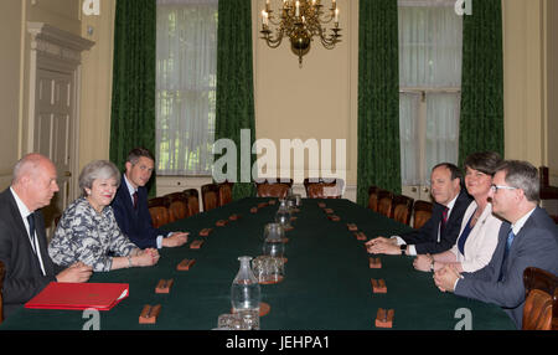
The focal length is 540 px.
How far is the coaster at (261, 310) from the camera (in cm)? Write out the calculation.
Edge pixels: (231, 312), (269, 304)
Actual span ≈ 15.7 cm
Apparent span = √((269 − 231)² + (312 − 304)²) = 39 px
Distance = focal length × actual span / apparent span = 540 × 15.7 / 39 = 217.4 cm
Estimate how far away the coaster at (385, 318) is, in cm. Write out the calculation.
Edge pixels: (383, 308), (383, 328)
Actual span ≈ 7.4 cm
Apparent span = 328 − 308 = 20 px
Distance = focal length × actual span / apparent span = 540 × 7.4 / 20 = 199.8 cm
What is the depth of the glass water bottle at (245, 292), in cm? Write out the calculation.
Edge pixels: (245, 255), (245, 329)
Actual span ≈ 28.3 cm
Apparent span = 329 − 255 = 74 px
Distance = focal length × actual span / apparent span = 540 × 28.3 / 74 = 206.5 cm
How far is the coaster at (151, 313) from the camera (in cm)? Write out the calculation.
Edge pixels: (139, 314), (159, 314)
Actual span ≈ 7.3 cm
Apparent span = 159 − 139 = 20 px
Distance = focal length × actual span / apparent span = 540 × 7.3 / 20 = 197.1 cm
